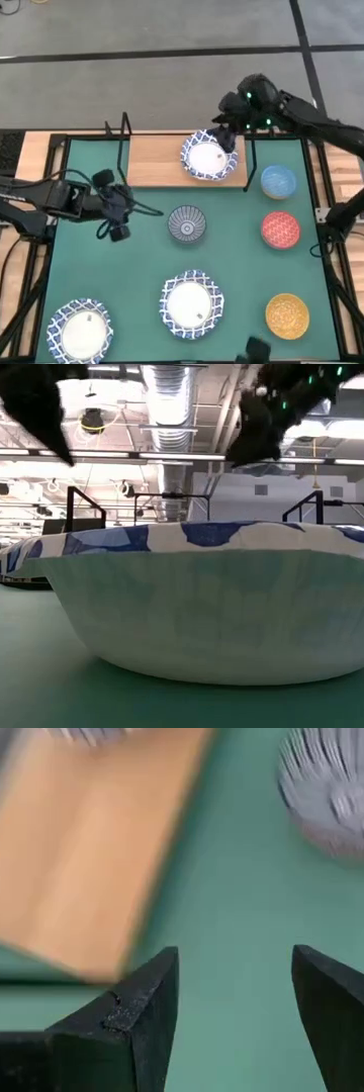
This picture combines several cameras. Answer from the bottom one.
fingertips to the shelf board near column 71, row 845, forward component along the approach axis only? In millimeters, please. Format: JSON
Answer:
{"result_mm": 212}
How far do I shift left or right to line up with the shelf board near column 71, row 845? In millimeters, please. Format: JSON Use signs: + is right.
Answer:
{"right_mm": -127}
